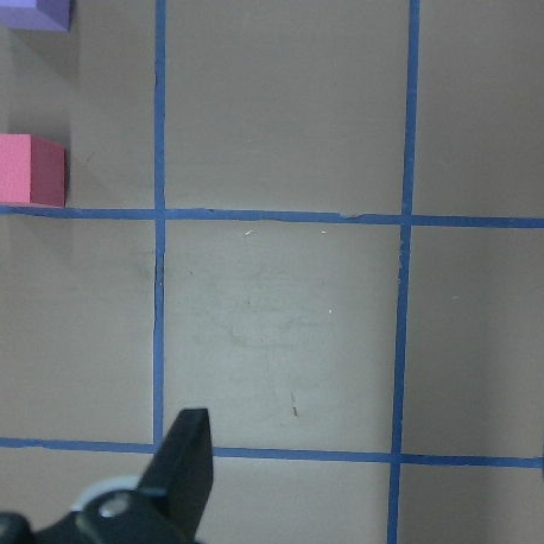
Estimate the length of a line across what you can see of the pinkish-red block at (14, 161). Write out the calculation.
Physical span ≈ 6.0 cm
Opposite edges: (13, 205), (15, 135)
Span in the image = sqrt((15 - 13)^2 + (205 - 135)^2) = 70 px
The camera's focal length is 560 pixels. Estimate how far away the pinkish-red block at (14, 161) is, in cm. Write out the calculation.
Depth = focal length * physical span / span in the image = 560 * 6.0 / 70 = 48.0 cm
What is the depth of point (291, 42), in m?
0.52
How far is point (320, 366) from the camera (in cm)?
54.9
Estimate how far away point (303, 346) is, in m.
0.55
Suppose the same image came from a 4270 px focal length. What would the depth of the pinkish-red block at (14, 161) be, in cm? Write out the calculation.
Depth = focal length * physical span / span in the image = 4270 * 6.0 / 70 = 366.0 cm
